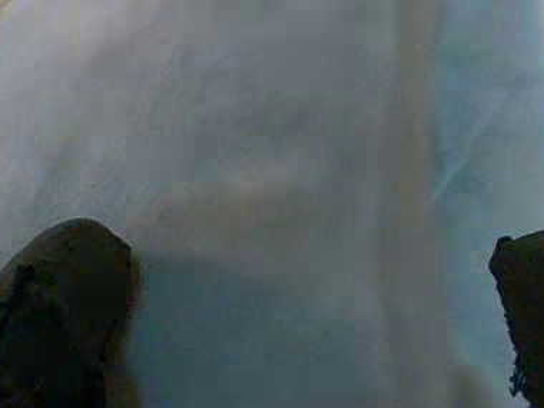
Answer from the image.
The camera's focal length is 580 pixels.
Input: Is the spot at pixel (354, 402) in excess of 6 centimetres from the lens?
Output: Yes
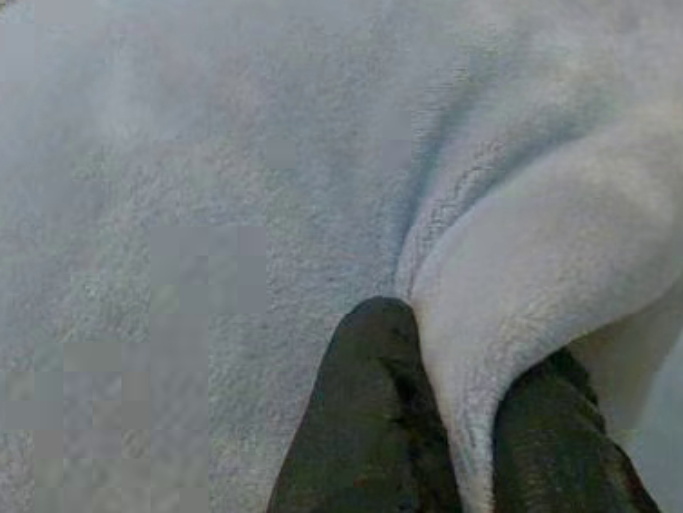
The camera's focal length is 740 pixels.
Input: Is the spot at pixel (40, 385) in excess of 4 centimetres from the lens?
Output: Yes
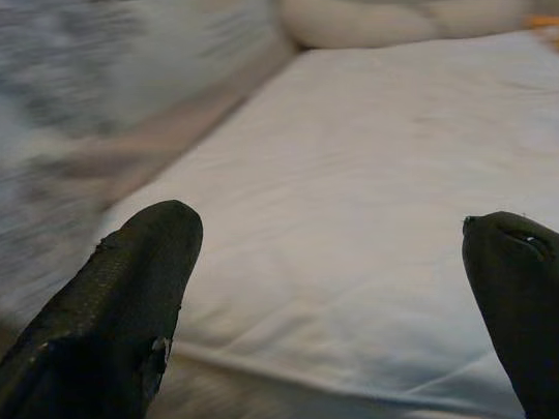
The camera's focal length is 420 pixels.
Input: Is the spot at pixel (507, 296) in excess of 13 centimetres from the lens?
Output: No
